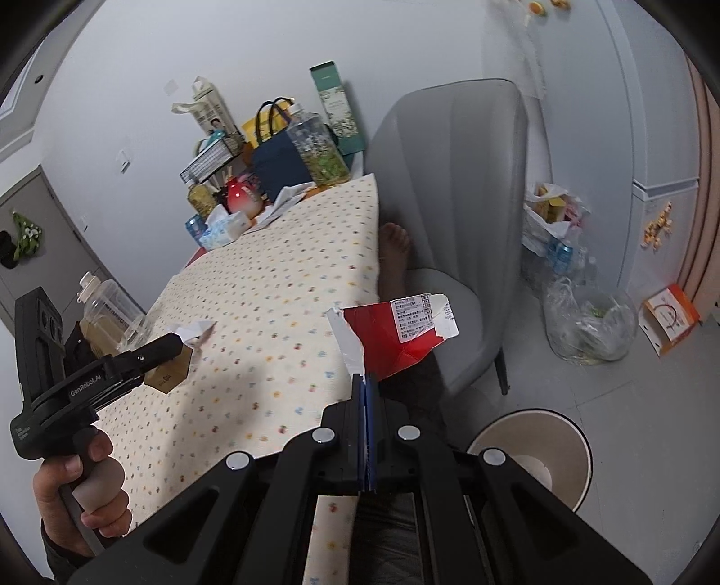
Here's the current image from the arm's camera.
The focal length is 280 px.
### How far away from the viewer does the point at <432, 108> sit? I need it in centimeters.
Around 46.8 centimeters.

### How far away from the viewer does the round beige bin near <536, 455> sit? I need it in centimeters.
Around 47.8 centimeters.

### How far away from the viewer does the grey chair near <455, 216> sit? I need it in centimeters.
Around 56.0 centimeters.

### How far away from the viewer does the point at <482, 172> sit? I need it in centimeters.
Around 39.6 centimeters.

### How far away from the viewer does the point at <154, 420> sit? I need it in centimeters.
Around 28.9 centimeters.

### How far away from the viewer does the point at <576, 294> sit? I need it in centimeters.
Around 69.5 centimeters.

